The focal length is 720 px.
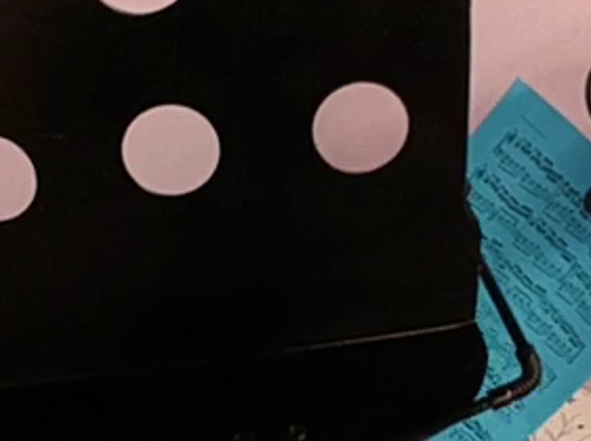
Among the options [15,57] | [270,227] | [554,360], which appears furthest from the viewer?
[554,360]

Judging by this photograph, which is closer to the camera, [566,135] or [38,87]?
[38,87]

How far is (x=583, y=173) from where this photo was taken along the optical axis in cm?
51.0

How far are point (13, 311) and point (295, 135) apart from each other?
0.277 feet

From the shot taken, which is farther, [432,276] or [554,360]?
[554,360]

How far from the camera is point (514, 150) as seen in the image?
0.53 m

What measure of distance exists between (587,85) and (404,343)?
1.840 ft

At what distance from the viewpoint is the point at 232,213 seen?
168mm

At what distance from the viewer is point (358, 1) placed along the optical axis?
14.7 centimetres

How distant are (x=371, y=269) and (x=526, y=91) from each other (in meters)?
0.40

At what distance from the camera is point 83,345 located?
7.12 inches

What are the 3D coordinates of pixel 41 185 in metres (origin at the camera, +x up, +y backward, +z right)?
(0.009, -0.159, -0.059)

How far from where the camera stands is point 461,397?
172mm

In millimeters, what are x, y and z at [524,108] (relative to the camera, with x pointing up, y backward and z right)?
(89, -529, 175)

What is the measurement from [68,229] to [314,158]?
0.06 metres

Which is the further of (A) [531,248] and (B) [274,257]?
(A) [531,248]

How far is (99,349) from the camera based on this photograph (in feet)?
0.60

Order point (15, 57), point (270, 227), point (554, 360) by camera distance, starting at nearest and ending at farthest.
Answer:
point (15, 57), point (270, 227), point (554, 360)

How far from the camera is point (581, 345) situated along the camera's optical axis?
0.50 m

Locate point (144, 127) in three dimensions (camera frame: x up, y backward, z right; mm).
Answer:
(21, -156, -33)

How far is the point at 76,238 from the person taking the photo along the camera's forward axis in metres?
0.17

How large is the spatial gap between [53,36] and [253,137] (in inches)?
1.94

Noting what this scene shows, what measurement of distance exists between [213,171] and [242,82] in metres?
0.02
